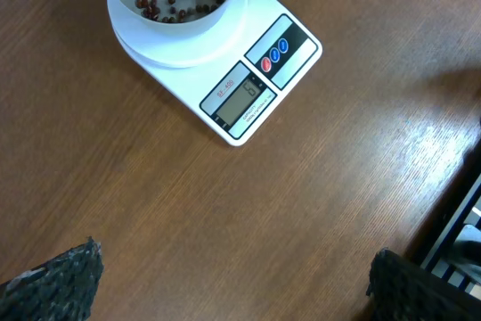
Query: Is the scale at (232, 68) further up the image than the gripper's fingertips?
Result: yes
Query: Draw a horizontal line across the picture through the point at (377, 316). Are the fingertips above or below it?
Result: above
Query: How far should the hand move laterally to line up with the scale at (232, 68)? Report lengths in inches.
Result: left 0.4
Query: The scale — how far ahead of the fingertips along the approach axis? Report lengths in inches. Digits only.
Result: 9.8
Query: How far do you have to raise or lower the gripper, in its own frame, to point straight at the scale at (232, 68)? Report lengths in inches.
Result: up 1.0
